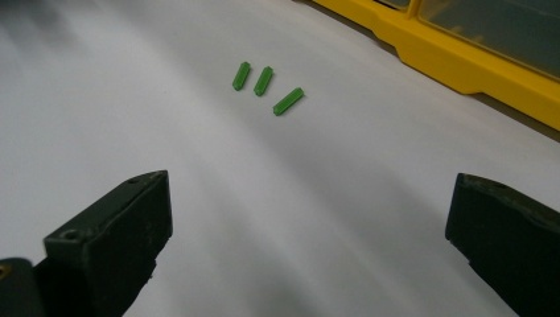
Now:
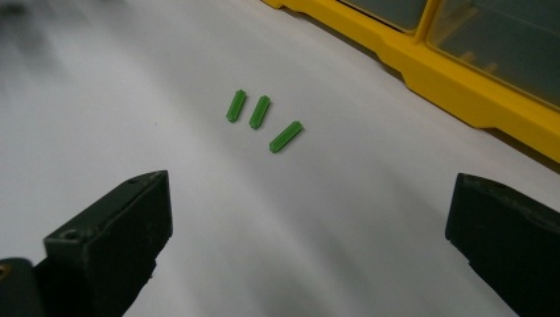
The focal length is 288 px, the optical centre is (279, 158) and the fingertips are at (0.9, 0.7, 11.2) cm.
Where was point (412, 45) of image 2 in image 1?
[405, 20]
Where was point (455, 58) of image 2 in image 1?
[445, 31]
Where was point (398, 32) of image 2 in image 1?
[392, 9]
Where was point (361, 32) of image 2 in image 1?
[357, 11]
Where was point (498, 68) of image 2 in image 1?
[486, 39]
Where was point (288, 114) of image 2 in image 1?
[290, 82]
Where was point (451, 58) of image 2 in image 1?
[441, 31]
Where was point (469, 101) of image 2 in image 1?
[459, 69]
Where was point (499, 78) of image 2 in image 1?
[489, 48]
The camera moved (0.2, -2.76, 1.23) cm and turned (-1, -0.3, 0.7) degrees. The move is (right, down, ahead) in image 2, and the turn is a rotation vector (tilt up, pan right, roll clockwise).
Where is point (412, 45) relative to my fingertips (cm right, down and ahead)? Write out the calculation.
In image 1: (405, 20)
Lens distortion: small
Without the rotation = (405, 20) rotated by (1, 0.3, -0.7) degrees = (406, 12)
Parallax in y = 12 - 45 = -33 px
Pixels from centre = 12 - 158 = -146 px
Depth = (focal length · move down - pixels from centre · move ahead) / parallax = (288 · (-2.76) - (-146) · 1.23) / (-33) = (-794.88 - (-179.58)) / (-33) = -615.3 / (-33) = 18.6 cm
Right of the camera = (x - centre x) · depth / focal length = (412 - 279) · 18.6 / 288 = 8.6 cm
Down from the camera = (y - centre y) · depth / focal length = (45 - 158) · 18.6 / 288 = -7.3 cm
From the fingertips = (right, down, depth) - fingertips = (8.6, -7.3, 18.6) - (0.9, 0.7, 11.2) = (7.7, -8.0, 7.4) cm
If I closed now, would that point be between the fingertips? no
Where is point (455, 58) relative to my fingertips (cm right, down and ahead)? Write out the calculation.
In image 1: (445, 31)
Lens distortion: small
Without the rotation = (445, 31) rotated by (1, 0.3, -0.7) degrees = (447, 22)
Parallax in y = 22 - 58 = -36 px
Pixels from centre = 22 - 158 = -136 px
Depth = (focal length · move down - pixels from centre · move ahead) / parallax = (288 · (-2.76) - (-136) · 1.23) / (-36) = (-794.88 - (-167.28)) / (-36) = -627.6 / (-36) = 17.4 cm
Right of the camera = (x - centre x) · depth / focal length = (455 - 279) · 17.4 / 288 = 10.6 cm
Down from the camera = (y - centre y) · depth / focal length = (58 - 158) · 17.4 / 288 = -6.0 cm
From the fingertips = (right, down, depth) - fingertips = (10.6, -6.0, 17.4) - (0.9, 0.7, 11.2) = (9.7, -6.7, 6.2) cm
If I closed now, would that point be between the fingertips? no
